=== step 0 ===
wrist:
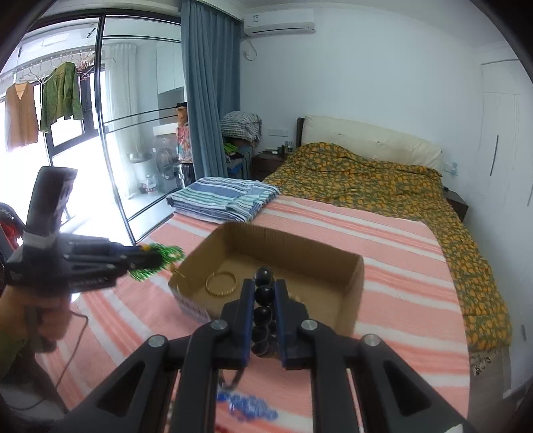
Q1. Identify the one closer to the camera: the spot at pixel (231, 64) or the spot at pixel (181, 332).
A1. the spot at pixel (181, 332)

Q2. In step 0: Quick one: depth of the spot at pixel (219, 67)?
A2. approximately 6 ft

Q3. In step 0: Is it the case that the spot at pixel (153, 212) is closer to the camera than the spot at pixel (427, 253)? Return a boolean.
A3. false

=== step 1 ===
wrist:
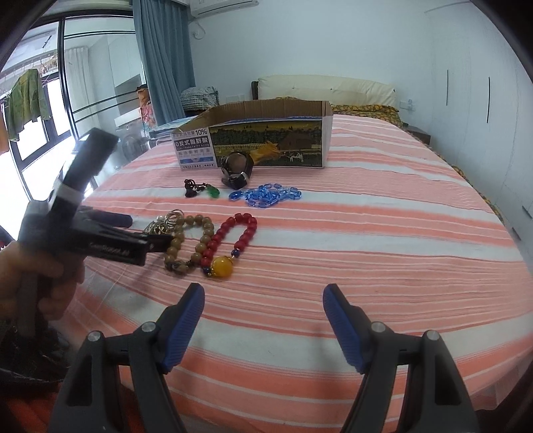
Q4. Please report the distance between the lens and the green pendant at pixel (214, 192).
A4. approximately 1 ft

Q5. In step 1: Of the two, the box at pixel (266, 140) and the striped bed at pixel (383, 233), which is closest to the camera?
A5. the striped bed

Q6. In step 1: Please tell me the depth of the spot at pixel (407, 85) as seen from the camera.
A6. approximately 5 ft

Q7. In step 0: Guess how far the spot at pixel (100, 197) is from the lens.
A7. approximately 8 ft

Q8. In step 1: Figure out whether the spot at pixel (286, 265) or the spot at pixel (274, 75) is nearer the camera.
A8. the spot at pixel (286, 265)

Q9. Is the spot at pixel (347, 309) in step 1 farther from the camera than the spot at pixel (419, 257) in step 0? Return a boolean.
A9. false

